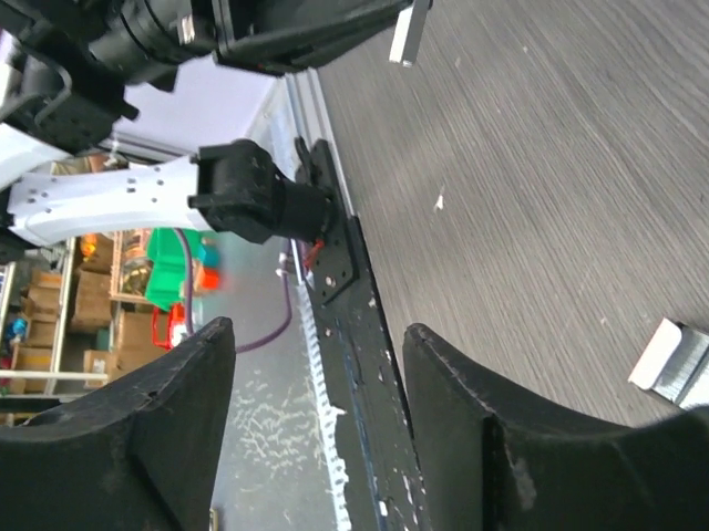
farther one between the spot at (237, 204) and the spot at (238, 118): The spot at (238, 118)
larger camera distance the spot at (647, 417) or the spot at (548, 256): The spot at (548, 256)
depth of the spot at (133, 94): 711 mm
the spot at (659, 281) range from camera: 258 mm
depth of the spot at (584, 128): 308 mm
